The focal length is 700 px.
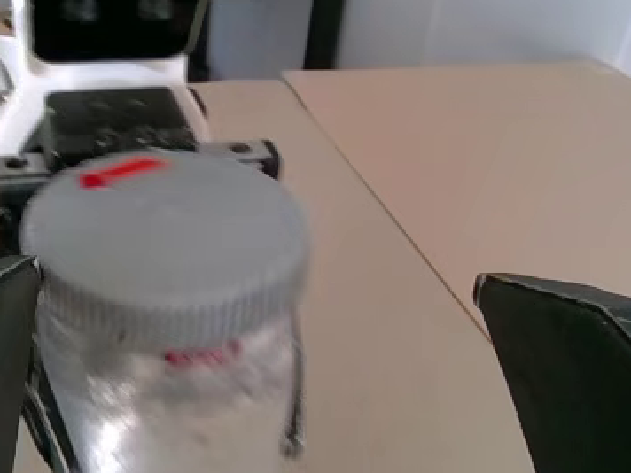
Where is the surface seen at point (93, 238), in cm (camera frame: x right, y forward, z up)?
(-3.6, 11.0, 0.0)

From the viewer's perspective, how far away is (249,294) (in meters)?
0.103

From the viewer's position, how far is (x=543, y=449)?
0.092m

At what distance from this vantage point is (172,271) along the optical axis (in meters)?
0.104

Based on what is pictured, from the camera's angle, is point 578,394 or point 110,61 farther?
point 110,61

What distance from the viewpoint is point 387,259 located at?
473 mm

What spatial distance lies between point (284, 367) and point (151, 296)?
1.15 inches

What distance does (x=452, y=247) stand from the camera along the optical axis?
1.629ft

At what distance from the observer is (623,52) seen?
2.842ft

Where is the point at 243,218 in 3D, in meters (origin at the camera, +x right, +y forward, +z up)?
(-0.012, 0.118, 0.003)

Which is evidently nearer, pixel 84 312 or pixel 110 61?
pixel 84 312

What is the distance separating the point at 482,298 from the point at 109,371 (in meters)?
0.057

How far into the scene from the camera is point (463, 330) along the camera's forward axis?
1.394 ft

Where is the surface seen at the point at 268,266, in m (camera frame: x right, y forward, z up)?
(-0.007, 0.107, -0.005)

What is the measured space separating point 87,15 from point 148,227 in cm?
7.0

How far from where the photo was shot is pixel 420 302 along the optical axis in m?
0.442

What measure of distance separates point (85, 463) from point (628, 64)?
34.45 inches

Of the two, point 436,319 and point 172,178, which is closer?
point 172,178

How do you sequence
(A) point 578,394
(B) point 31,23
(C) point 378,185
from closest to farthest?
(A) point 578,394 < (B) point 31,23 < (C) point 378,185

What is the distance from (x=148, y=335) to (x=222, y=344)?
0.011 metres

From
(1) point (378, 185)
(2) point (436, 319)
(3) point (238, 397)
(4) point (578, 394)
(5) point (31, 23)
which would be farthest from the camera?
(1) point (378, 185)

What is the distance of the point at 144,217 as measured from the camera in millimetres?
115

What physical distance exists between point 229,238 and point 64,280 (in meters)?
0.027
